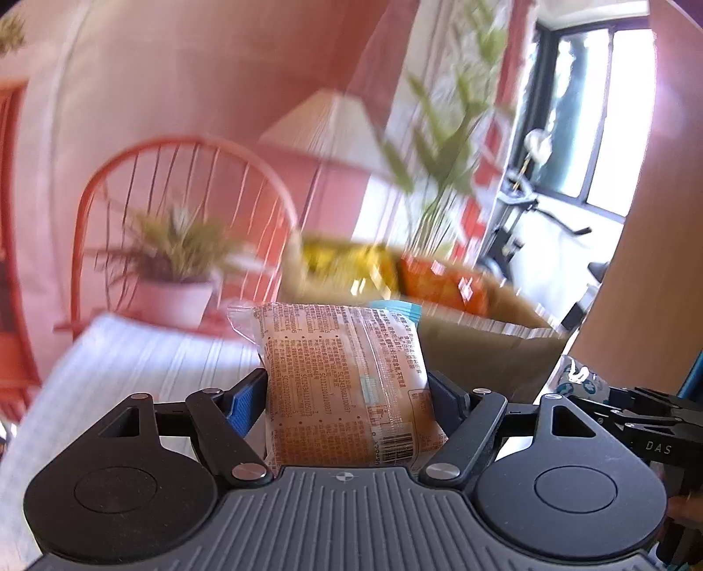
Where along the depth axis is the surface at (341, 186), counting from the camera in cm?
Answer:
About 57.5 centimetres
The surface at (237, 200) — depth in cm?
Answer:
About 50.3 centimetres
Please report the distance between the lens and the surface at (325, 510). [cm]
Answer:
About 5.0 centimetres
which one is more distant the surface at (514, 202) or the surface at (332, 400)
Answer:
The surface at (514, 202)
